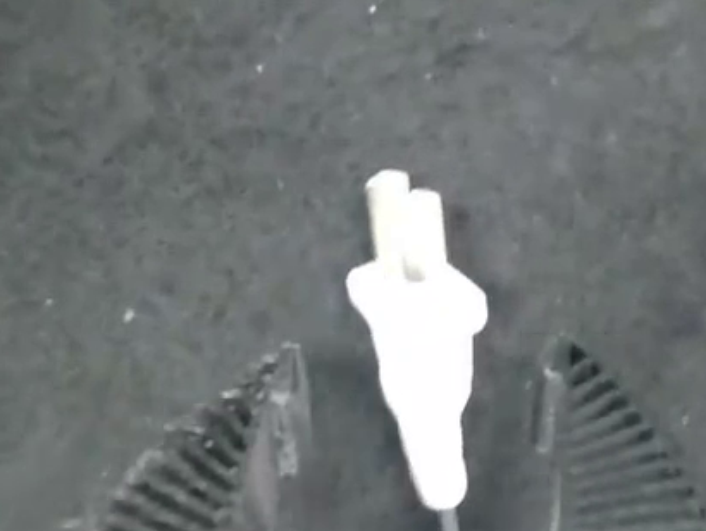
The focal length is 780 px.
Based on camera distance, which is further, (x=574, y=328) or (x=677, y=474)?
(x=574, y=328)

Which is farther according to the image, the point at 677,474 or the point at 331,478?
the point at 331,478

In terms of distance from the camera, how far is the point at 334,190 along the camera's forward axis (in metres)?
0.121

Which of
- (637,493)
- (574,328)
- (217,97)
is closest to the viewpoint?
(637,493)

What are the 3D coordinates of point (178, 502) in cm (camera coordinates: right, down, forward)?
(-2.0, 2.8, 9.2)

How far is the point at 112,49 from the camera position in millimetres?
110

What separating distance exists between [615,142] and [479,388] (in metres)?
0.047

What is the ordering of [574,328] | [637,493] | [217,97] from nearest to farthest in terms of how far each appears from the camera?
[637,493] < [217,97] < [574,328]

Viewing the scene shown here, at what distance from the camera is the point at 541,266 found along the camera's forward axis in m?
0.130

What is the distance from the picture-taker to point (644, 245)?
13.2 centimetres

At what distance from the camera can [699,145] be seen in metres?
0.128

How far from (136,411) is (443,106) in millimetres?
69

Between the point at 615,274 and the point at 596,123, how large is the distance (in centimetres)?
2.6

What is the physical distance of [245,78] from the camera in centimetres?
11.4

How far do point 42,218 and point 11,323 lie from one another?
17mm

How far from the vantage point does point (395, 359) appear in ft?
0.401

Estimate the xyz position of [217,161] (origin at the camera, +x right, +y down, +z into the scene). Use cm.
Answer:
(-2.0, -1.6, 11.7)

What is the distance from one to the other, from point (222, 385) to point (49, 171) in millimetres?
42

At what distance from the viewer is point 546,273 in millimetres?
130

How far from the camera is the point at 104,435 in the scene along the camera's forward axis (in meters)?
0.127

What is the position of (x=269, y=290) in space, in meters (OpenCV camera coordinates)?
(-0.013, 0.004, 0.124)

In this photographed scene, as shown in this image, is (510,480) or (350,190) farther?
(510,480)

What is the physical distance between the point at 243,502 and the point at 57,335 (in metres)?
0.044
